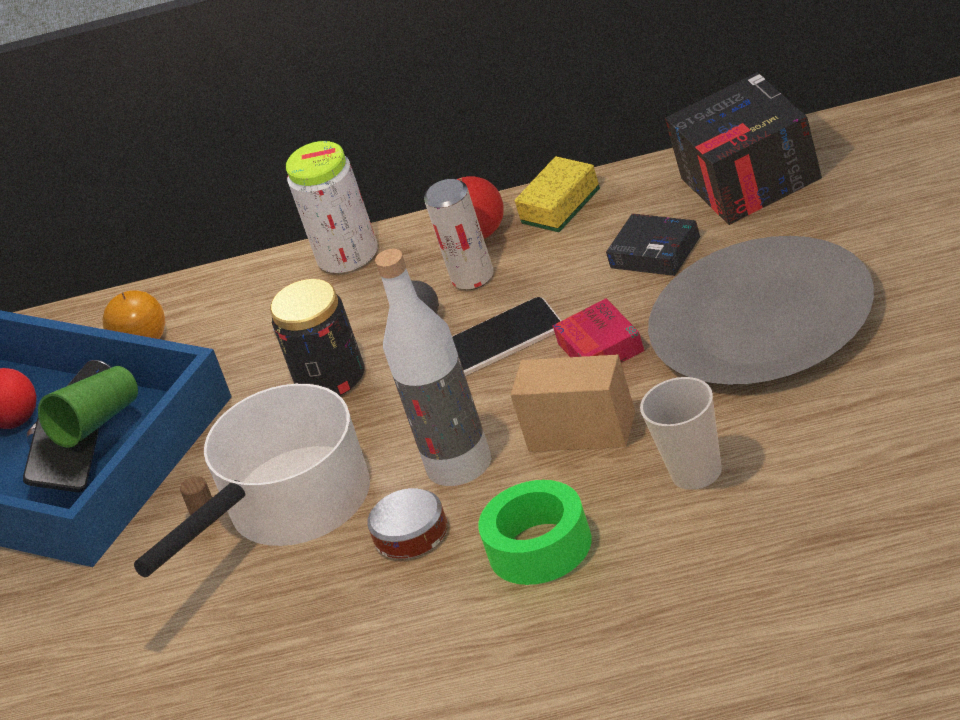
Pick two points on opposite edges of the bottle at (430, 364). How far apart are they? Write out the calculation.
True span: about 7.4 cm
Edge pixels: (393, 377), (457, 356)
Span in pixels = sqrt((457 - 393)^2 + (377 - 356)^2) = 67 px
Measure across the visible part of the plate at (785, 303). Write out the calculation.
True span: about 26.0 cm
Edge pixels: (650, 337), (872, 282)
Span in pixels = sqrt((872 - 650)^2 + (337 - 282)^2) = 229 px
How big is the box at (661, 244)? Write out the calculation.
True span: about 9.2 cm
Edge pixels: (614, 239), (691, 248)
Span in pixels = sqrt((691 - 614)^2 + (248 - 239)^2) = 78 px
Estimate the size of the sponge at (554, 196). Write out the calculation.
True span: about 10.4 cm
Edge pixels: (529, 224), (586, 163)
Span in pixels = sqrt((586 - 529)^2 + (224 - 163)^2) = 83 px
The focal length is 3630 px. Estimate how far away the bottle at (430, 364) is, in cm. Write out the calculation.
Distance = focal length * true span / span in pixels = 3630 * 7.4 / 67 = 400.9 cm
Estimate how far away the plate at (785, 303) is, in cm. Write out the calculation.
Distance = focal length * true span / span in pixels = 3630 * 26.0 / 229 = 412.1 cm
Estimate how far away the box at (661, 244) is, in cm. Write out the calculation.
Distance = focal length * true span / span in pixels = 3630 * 9.2 / 78 = 428.2 cm
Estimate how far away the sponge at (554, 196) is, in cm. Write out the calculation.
Distance = focal length * true span / span in pixels = 3630 * 10.4 / 83 = 454.8 cm
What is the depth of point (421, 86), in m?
4.696
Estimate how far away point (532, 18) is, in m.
4.644
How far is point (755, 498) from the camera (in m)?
3.932
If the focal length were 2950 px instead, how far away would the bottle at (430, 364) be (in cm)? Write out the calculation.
Distance = focal length * true span / span in pixels = 2950 * 7.4 / 67 = 325.8 cm
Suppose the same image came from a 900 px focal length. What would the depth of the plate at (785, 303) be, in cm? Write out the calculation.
Distance = focal length * true span / span in pixels = 900 * 26.0 / 229 = 102.2 cm
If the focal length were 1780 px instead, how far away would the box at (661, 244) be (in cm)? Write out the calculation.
Distance = focal length * true span / span in pixels = 1780 * 9.2 / 78 = 209.9 cm
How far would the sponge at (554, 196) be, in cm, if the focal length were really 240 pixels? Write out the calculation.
Distance = focal length * true span / span in pixels = 240 * 10.4 / 83 = 30.1 cm
